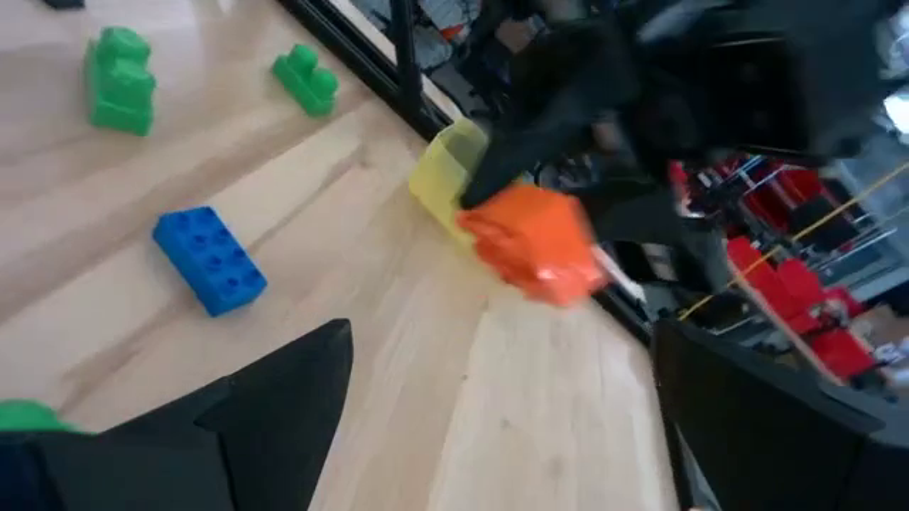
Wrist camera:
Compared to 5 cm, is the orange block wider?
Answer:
no
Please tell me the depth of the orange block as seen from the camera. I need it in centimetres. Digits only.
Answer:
14.4
